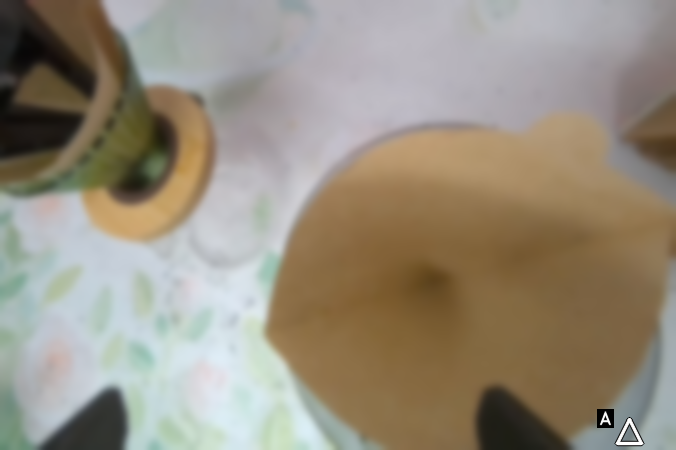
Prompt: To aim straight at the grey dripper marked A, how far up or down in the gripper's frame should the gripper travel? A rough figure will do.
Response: down by 6 millimeters

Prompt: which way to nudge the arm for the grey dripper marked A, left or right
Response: right

